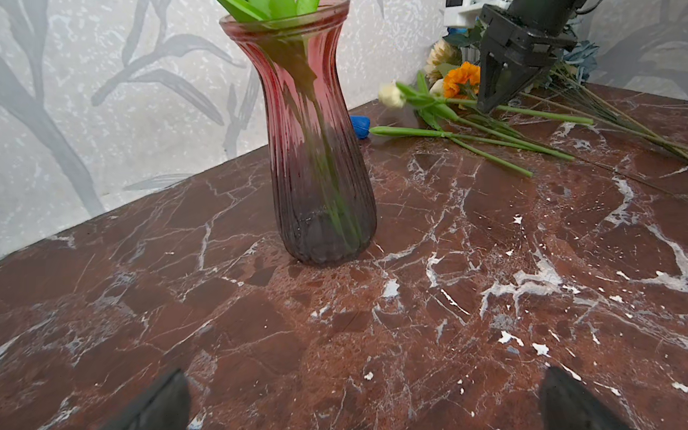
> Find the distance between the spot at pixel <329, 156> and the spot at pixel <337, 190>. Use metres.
That's roughly 0.032 metres.
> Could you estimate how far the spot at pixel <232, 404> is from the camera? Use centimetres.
The depth is 27.3 centimetres.
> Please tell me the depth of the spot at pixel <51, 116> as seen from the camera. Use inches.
Looks like 18.6 inches.
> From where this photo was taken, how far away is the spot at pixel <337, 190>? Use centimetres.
I'd estimate 32.3 centimetres.
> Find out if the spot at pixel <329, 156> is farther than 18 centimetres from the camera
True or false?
true
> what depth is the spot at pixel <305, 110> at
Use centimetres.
That's 28.6 centimetres.
